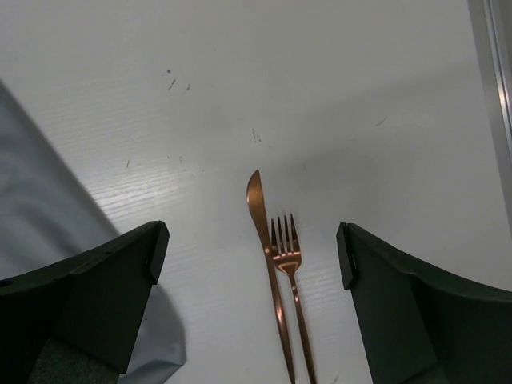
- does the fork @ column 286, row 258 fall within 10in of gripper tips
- yep
